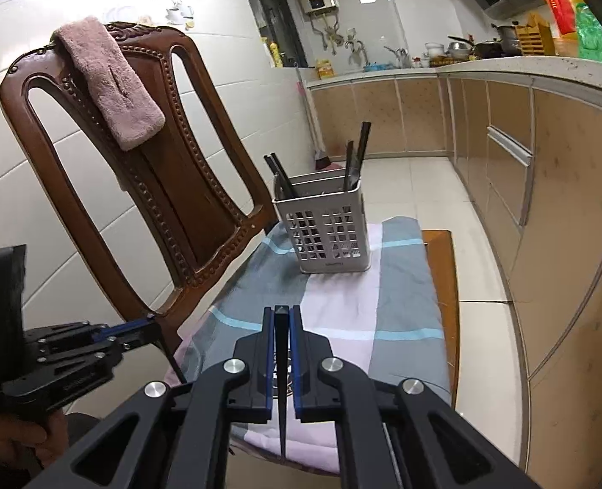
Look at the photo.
**Can you tell how far the spot at pixel (106, 377) is from the camera? Report lengths in centimeters. Reply in plain English.**
That's 11.4 cm.

**Give me the depth of the spot at pixel (105, 250). Report lengths in centimeters. Reply in plain English.**
27.2 cm.

**Distance of the pink towel at (111, 84) from camera < 50 cm?**
yes

**I want the depth gap: how far behind the spot at pixel (418, 333) is the carved wooden chair at (160, 177)? Report lengths in centimeters. Reply in plain English.**
Roughly 5.6 cm farther from the camera.

**How far does the spot at pixel (218, 98) sit from the pink towel at (111, 84)? Report lengths in centimeters. Reply in plain English.**
Around 25.3 cm.

**What's the 3D distance the carved wooden chair at (160, 177) to the spot at pixel (105, 250)? Report lengths in centimeters. Reply in plain English.**
Straight line: 14.9 cm.

**Can you tell if the spot at pixel (494, 200) is more than 190 cm away from the camera?**
no

